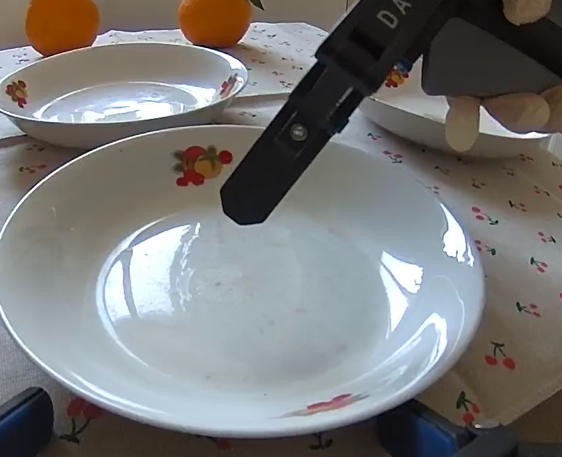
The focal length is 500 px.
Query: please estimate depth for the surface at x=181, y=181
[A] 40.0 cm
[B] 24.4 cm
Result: [B]
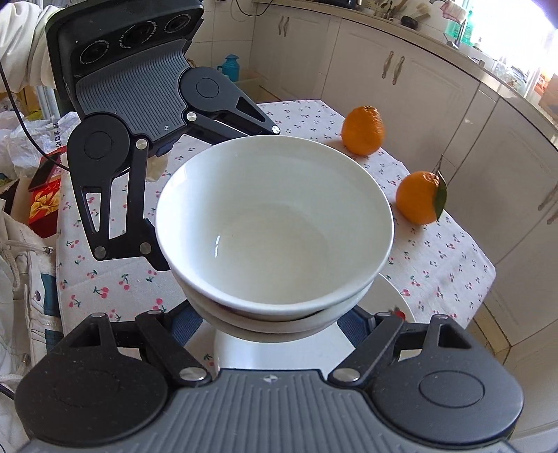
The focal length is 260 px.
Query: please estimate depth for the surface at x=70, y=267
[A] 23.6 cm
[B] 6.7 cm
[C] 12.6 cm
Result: [A]
